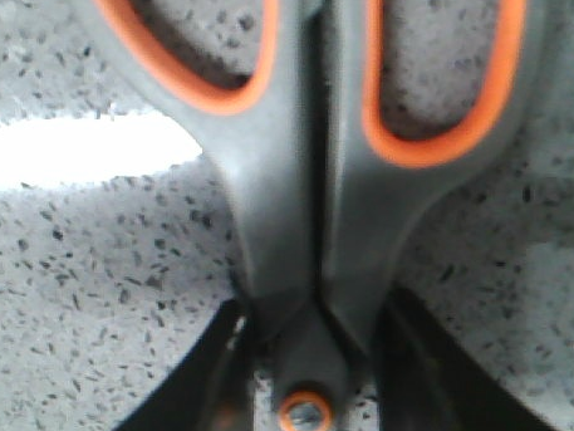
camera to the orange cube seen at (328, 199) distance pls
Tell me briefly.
I can't answer that: there isn't an orange cube in the photo.
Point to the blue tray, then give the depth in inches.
This photo doesn't show any blue tray.
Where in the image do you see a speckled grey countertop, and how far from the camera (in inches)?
(18, 304), 5.2 in
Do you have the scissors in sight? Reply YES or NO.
YES.
